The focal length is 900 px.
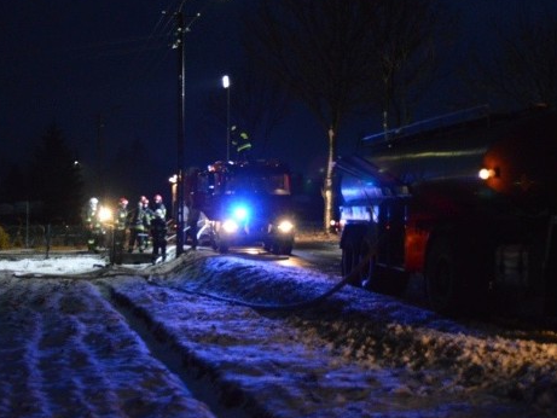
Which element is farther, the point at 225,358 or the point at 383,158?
the point at 383,158

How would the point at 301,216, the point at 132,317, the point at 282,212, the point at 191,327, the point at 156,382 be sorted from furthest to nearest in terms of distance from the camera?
the point at 301,216 → the point at 282,212 → the point at 132,317 → the point at 191,327 → the point at 156,382

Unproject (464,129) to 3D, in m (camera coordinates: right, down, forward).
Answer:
(2.87, -1.22, 13.80)

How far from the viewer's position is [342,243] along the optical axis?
63.3ft

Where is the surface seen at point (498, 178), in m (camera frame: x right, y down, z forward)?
(3.04, -0.43, 12.36)

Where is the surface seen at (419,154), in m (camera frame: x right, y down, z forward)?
(2.41, -0.94, 15.23)

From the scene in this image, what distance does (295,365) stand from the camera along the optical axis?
31.2 feet

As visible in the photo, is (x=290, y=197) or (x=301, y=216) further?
(x=301, y=216)

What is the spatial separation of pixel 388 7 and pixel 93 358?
3260 centimetres

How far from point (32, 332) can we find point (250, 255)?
52.8ft

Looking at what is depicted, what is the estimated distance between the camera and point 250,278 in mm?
18457

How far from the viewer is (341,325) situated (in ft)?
40.1

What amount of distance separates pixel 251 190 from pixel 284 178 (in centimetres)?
115

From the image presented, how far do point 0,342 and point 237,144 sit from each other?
142 ft

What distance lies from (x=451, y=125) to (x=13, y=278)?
12869 millimetres

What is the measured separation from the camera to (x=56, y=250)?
38541mm

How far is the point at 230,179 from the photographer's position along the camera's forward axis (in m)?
29.5

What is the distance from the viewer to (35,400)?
27.1 ft

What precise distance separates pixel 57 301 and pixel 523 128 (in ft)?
30.4

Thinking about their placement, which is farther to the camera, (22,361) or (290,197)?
(290,197)

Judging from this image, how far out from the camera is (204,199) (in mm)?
31566

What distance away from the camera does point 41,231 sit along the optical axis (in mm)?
41701

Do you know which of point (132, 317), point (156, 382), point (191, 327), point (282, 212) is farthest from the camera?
point (282, 212)
